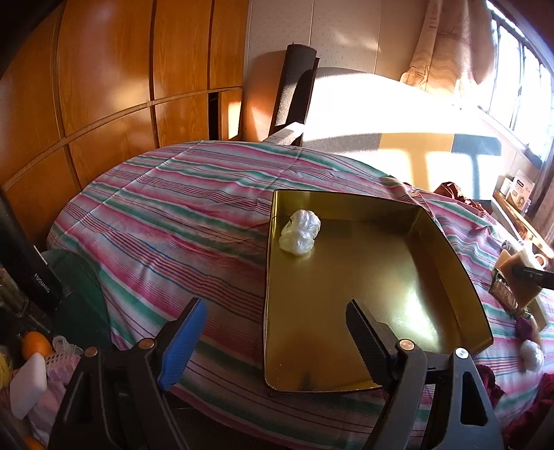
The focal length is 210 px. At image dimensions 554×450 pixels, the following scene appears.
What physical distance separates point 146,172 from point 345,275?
52.5cm

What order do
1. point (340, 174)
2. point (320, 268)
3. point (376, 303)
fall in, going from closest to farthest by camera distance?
point (376, 303) → point (320, 268) → point (340, 174)

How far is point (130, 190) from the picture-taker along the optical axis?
1.316 feet

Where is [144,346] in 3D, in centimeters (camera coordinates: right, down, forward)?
(-5.2, 4.1, 6.5)

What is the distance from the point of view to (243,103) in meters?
1.206

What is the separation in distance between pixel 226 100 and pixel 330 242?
1.081m

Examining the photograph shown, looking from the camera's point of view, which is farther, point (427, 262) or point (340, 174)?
point (340, 174)

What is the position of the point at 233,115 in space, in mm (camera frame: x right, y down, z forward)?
(-257, -778, 1126)

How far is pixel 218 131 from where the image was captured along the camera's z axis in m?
1.029

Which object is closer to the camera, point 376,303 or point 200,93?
point 376,303

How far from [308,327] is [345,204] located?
21.3 centimetres

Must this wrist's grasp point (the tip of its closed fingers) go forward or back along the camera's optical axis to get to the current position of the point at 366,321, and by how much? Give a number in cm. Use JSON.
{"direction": "back", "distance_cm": 4.2}

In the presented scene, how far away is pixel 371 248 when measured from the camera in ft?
1.015

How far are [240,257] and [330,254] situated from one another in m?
0.124

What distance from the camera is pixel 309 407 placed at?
15.0 cm

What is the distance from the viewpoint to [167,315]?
207 millimetres

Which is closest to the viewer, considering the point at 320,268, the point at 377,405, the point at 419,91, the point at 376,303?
the point at 377,405

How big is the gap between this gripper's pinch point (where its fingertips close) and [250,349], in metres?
0.098

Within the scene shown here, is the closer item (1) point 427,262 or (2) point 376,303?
(2) point 376,303

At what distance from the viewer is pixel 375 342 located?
75mm

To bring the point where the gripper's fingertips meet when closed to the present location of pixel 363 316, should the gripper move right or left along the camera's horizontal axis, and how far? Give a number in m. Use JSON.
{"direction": "right", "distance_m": 0.042}

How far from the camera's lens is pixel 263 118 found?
1221mm

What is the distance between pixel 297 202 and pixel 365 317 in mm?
263

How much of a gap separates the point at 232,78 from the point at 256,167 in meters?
0.966

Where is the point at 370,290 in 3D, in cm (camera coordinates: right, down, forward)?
(12.3, 6.3, 25.1)

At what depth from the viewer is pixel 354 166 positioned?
509mm

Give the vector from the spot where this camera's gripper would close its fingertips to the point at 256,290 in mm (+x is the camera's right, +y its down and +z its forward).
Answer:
(-22, 22, 116)
